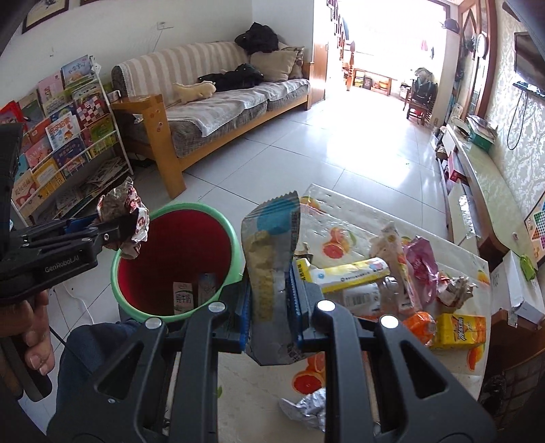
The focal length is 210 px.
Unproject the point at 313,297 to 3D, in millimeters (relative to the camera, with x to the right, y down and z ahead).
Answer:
(19, 37, 86)

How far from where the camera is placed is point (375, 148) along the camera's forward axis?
5.213ft

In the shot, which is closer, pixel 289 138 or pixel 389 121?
pixel 289 138

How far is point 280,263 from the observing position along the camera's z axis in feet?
0.330

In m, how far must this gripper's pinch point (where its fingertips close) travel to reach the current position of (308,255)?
0.217

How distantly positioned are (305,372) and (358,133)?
2017mm

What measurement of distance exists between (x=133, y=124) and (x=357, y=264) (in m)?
1.473

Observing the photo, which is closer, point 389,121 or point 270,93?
point 270,93

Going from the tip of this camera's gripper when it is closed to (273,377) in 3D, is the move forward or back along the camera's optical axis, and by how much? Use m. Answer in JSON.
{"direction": "forward", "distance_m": 0.085}

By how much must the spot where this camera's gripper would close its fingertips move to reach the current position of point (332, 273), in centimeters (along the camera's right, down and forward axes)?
(8.5, 4.7, 14.6)

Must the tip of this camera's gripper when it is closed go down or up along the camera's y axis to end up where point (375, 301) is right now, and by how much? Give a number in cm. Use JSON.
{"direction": "down", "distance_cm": 7.9}

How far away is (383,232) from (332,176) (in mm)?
1012

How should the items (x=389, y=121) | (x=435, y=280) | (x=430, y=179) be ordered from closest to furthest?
1. (x=435, y=280)
2. (x=430, y=179)
3. (x=389, y=121)

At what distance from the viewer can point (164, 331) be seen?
0.061 m

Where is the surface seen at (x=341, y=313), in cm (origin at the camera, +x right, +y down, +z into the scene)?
(2.7, 3.9, 7.1)

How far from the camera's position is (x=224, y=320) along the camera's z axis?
0.244 feet

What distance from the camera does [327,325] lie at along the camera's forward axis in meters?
0.069

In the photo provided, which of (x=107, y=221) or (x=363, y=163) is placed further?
(x=363, y=163)

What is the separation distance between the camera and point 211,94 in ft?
4.306

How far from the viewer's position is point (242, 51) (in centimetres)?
164.8

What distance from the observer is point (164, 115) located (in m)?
0.835

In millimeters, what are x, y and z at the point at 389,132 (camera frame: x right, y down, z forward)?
(1295, -892, 1911)

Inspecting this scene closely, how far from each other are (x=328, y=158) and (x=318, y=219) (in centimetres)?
113.4

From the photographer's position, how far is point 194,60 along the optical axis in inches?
50.26

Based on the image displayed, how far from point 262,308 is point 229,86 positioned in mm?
1761

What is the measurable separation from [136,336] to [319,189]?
1.531 ft

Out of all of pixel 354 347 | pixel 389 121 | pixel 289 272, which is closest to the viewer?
pixel 354 347
